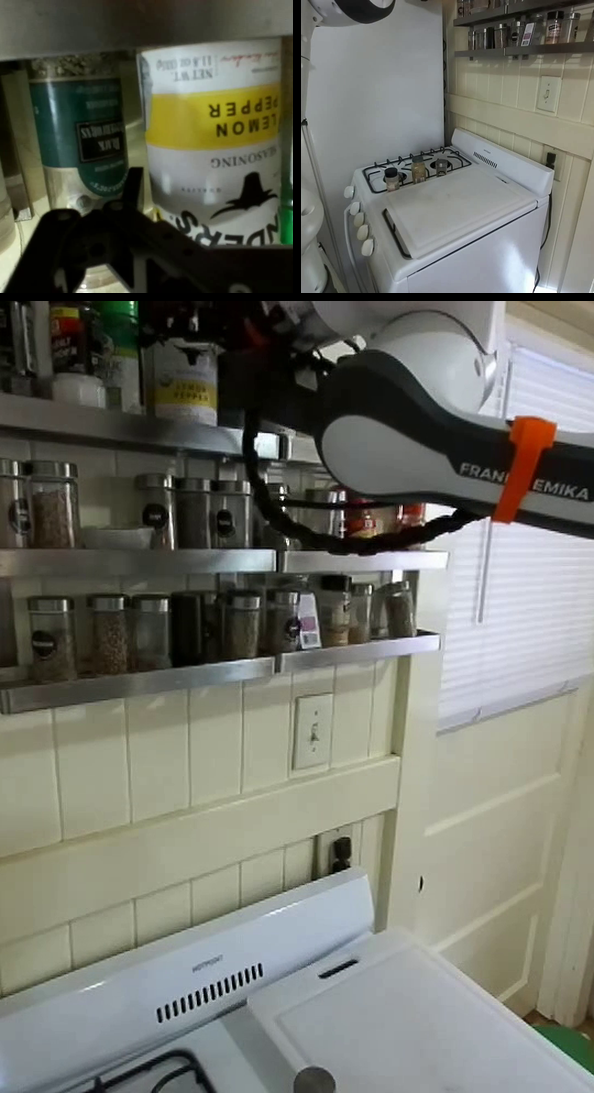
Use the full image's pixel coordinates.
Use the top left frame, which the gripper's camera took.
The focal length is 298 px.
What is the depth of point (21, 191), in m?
0.19
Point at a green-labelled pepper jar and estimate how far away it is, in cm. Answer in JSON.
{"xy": [79, 133], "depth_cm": 13.0}
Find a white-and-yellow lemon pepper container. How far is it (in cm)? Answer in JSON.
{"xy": [214, 118], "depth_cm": 11.8}
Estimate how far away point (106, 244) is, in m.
0.12
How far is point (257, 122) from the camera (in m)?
0.12
